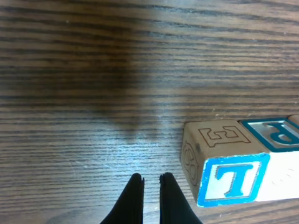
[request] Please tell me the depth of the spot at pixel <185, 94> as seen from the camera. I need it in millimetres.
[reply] 101
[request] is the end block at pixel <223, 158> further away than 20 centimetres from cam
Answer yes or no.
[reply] No.
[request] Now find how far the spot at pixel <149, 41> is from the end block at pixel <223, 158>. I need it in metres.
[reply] 0.059
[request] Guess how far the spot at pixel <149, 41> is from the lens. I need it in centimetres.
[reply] 8.7
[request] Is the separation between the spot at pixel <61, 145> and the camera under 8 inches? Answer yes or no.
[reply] Yes.
